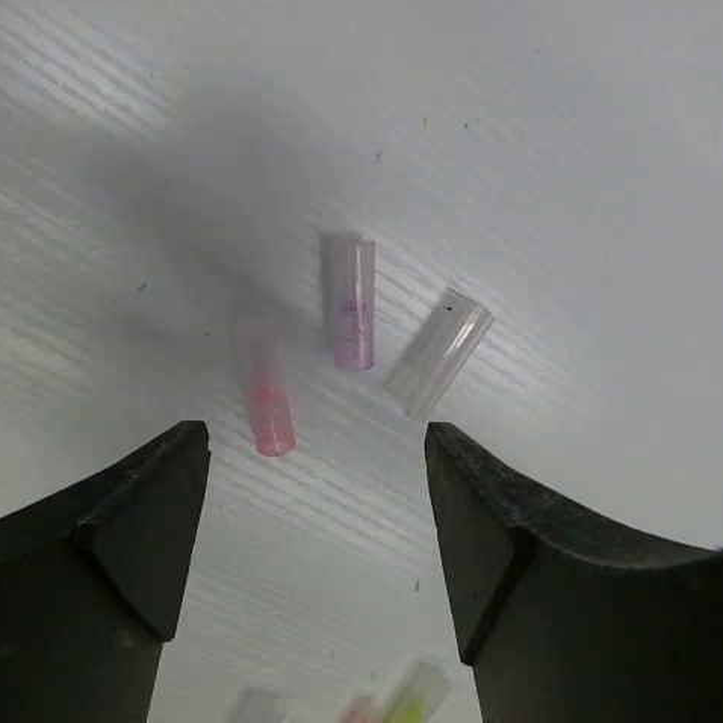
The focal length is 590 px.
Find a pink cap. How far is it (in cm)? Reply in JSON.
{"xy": [259, 338], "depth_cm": 17.7}
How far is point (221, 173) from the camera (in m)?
0.161
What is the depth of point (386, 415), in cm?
19.7
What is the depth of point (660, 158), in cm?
19.2
